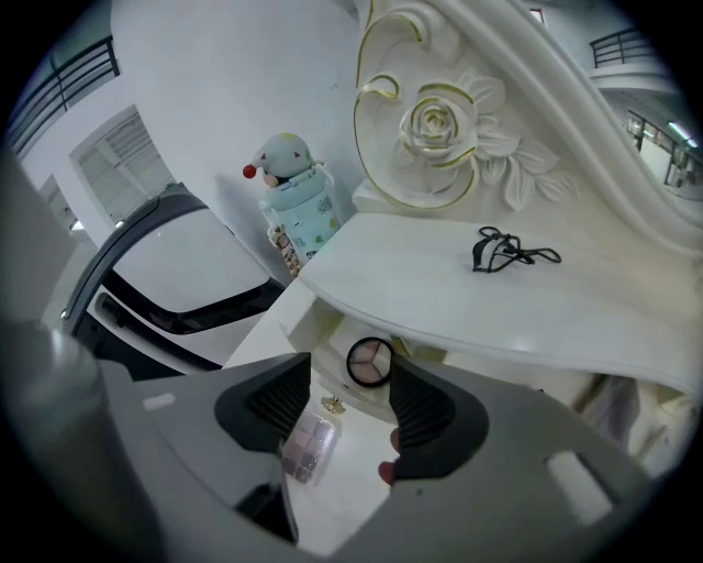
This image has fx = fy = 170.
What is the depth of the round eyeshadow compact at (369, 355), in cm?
17.0
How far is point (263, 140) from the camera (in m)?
0.243
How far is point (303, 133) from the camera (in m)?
0.203
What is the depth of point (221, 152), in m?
0.330
